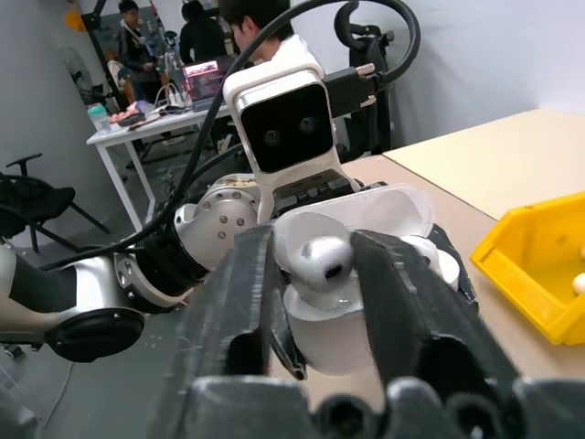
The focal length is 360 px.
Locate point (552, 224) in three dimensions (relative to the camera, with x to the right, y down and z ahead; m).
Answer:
(0.243, 0.005, 0.328)

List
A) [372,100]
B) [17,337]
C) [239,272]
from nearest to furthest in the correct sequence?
1. [239,272]
2. [372,100]
3. [17,337]

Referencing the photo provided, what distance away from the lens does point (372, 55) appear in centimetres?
115.6

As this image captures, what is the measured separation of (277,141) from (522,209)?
27.0 cm

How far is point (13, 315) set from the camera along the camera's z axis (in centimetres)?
22.5

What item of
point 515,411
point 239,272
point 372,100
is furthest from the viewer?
point 372,100

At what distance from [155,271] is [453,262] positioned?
0.201m

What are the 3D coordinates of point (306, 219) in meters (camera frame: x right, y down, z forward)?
(0.006, 0.000, 0.109)

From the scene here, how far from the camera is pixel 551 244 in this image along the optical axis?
336mm

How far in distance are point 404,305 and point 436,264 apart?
0.171 ft

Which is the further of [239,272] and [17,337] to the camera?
[17,337]

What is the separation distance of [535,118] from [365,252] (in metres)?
0.874

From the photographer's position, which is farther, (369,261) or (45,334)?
(45,334)

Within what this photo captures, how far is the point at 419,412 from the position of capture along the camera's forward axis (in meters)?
0.050

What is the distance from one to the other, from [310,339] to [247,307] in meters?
0.053

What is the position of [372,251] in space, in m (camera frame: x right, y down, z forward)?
(0.020, 0.007, 0.084)

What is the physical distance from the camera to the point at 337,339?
10.9cm

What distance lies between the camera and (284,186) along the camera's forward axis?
0.181 meters

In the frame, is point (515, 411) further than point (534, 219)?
No

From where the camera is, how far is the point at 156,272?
258 millimetres

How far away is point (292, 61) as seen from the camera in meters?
0.156

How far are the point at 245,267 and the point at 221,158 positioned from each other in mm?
179

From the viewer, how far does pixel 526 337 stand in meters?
0.296
